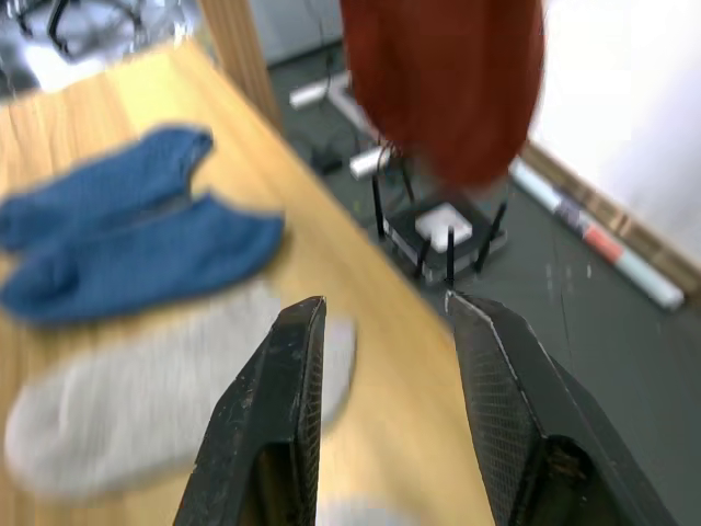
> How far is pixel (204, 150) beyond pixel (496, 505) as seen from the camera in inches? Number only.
10.9
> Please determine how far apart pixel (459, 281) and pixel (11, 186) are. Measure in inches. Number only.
32.1
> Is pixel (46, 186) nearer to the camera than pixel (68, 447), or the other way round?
pixel (68, 447)
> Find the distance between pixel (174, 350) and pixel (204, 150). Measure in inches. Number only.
7.3
